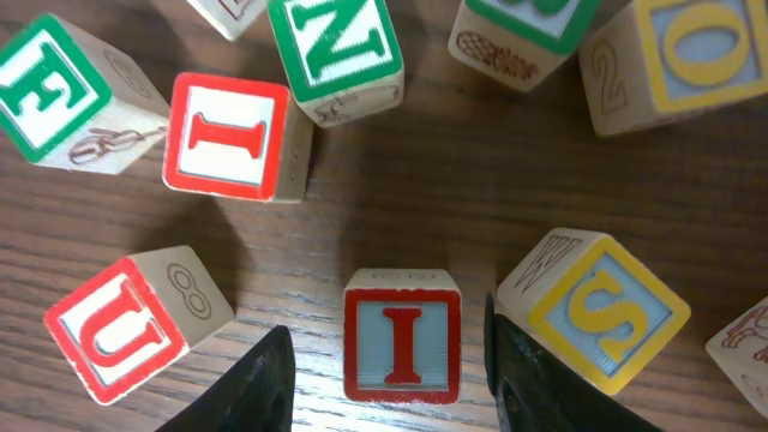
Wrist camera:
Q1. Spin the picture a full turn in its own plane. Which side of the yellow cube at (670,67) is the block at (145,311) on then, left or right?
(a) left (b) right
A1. (a) left

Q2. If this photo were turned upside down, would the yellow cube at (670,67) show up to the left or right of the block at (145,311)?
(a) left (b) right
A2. (a) left

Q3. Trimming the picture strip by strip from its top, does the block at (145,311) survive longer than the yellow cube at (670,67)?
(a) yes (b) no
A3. (a) yes

